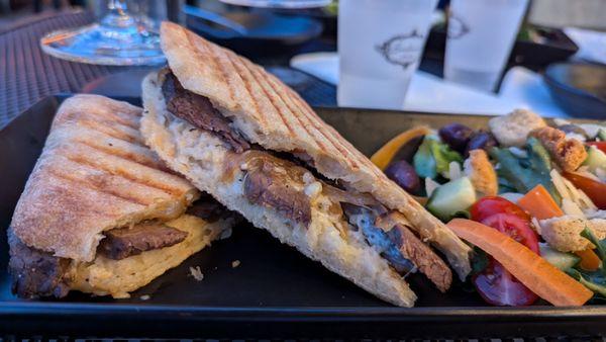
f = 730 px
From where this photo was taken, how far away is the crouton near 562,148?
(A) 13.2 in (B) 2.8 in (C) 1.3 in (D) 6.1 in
A
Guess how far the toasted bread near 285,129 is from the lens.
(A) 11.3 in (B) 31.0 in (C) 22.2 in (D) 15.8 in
A
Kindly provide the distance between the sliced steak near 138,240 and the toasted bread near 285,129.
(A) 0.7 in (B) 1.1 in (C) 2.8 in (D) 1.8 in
C
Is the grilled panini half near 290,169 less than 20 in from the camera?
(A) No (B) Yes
B
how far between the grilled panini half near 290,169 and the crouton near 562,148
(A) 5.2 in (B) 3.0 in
A
